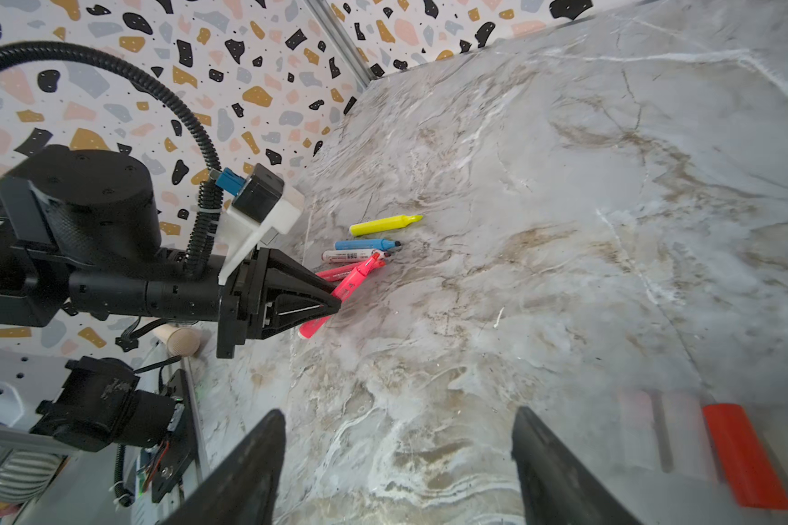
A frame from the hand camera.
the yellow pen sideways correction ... left 0.3 inches
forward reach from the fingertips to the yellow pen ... 11.9 inches
